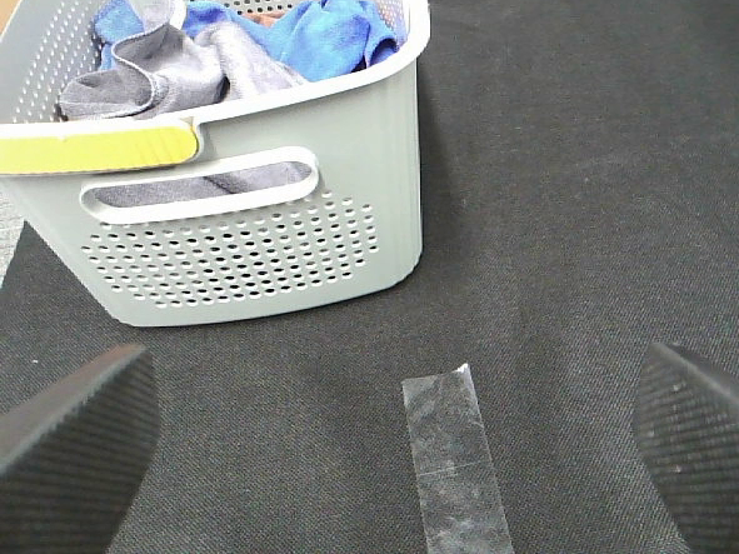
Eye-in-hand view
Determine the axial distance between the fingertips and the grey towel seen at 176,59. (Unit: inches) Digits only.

15.6

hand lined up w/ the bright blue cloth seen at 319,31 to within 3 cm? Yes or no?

No.

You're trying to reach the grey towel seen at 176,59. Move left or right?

left

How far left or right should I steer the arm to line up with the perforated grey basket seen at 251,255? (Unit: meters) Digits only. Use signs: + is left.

0.084

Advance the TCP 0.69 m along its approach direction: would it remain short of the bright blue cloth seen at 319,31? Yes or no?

No.

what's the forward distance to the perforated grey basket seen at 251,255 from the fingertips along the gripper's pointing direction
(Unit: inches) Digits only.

9.4

